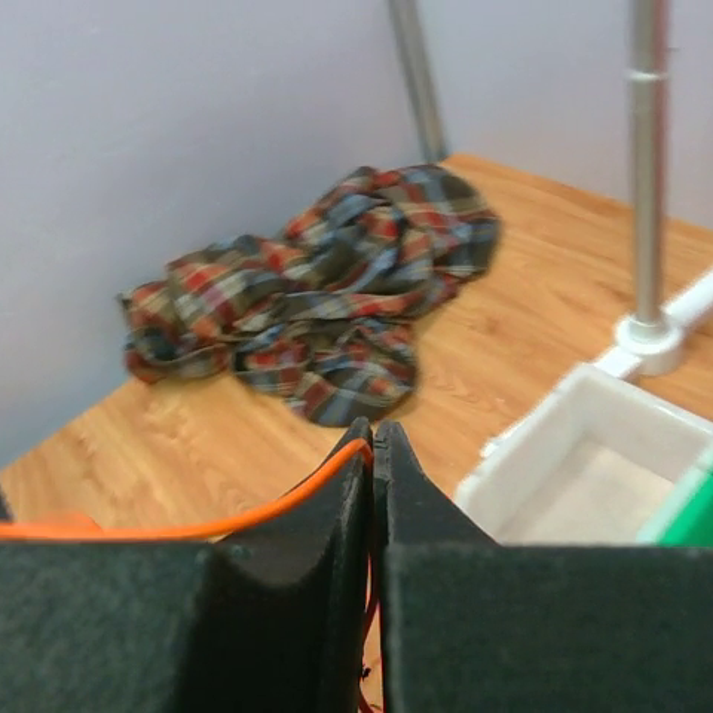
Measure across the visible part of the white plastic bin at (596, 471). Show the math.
Physical span ≈ 11.5 cm
Edge pixels: (528, 418), (665, 527)
Span in pixels = √((665 − 528)² + (527 − 418)²) = 175 px
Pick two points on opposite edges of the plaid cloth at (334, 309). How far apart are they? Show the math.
Physical span ≈ 36.8 cm
Edge pixels: (200, 377), (498, 228)
Span in pixels = √((498 − 200)² + (377 − 228)²) = 333 px
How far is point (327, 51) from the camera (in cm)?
76.4
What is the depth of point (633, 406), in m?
0.45
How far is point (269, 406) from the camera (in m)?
0.64
